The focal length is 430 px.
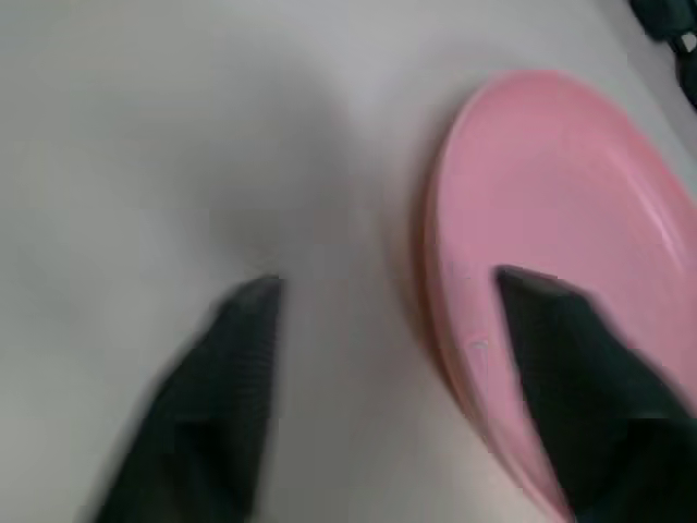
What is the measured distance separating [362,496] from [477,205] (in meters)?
0.113

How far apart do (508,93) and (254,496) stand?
18.1cm

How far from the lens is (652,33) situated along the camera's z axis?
35.8cm

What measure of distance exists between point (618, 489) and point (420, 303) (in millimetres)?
89

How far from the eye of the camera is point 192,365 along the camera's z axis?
6.7 cm

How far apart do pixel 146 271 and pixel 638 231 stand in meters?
0.249

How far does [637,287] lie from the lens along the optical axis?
0.224 metres

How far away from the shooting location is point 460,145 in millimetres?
165

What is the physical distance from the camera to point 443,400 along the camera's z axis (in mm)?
141

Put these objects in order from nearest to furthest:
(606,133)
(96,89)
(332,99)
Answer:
(96,89) < (332,99) < (606,133)

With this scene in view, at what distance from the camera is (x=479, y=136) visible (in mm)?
177

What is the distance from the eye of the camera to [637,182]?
9.24 inches

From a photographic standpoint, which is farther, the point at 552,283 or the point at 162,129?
the point at 162,129

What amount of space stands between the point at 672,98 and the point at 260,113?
0.377 metres

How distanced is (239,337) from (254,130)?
8.6 cm

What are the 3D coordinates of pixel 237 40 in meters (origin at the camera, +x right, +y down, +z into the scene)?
(-0.036, -0.074, 0.143)

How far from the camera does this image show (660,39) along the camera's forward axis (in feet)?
1.213

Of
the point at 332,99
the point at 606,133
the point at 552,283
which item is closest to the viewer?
the point at 552,283

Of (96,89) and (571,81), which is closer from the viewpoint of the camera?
(96,89)

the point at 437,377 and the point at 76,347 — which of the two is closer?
the point at 76,347

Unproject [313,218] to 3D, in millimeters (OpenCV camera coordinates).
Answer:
(-10, -14, 138)

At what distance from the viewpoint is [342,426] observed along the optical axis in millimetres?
119

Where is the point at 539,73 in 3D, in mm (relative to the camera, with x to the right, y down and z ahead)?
(85, -82, 187)
